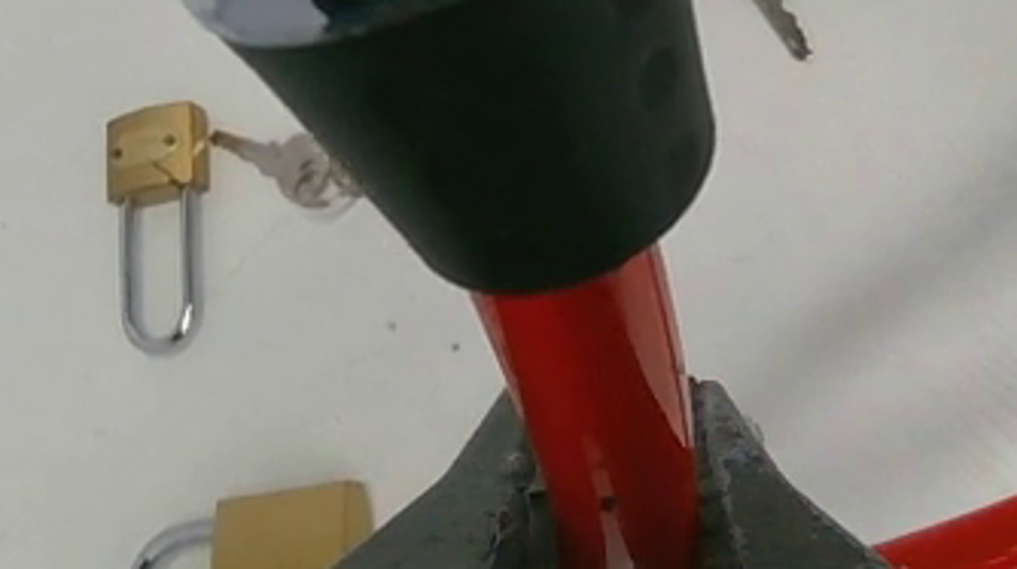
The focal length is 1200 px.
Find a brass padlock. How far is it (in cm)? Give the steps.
Pixel: (153, 147)
Endpoints: (158, 108), (158, 351)
Apparent span = 351 - 108 = 243 px
Real span ~ 7.2 cm
Depth = focal length * real span / apparent span = 1200 * 7.2 / 243 = 35.6 cm
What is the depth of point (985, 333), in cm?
28.8
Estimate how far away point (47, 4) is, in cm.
38.8
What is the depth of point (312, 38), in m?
0.063
